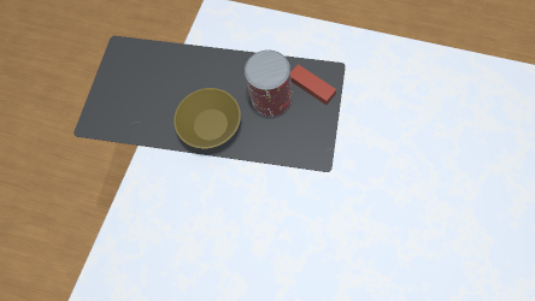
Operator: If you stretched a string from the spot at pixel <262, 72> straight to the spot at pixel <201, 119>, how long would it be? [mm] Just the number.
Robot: 162
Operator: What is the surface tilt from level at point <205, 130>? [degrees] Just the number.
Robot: 1
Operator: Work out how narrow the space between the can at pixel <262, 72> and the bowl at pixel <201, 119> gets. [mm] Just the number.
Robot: 25
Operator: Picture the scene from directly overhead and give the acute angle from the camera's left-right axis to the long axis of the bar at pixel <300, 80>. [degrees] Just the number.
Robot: 40
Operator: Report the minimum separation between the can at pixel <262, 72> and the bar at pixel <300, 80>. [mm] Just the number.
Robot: 12
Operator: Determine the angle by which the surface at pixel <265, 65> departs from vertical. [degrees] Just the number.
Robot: 90
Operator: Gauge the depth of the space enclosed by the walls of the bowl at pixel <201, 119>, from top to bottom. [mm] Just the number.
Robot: 30
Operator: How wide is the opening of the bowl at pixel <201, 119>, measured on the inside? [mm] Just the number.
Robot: 109
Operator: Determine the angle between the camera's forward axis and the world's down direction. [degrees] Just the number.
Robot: 22
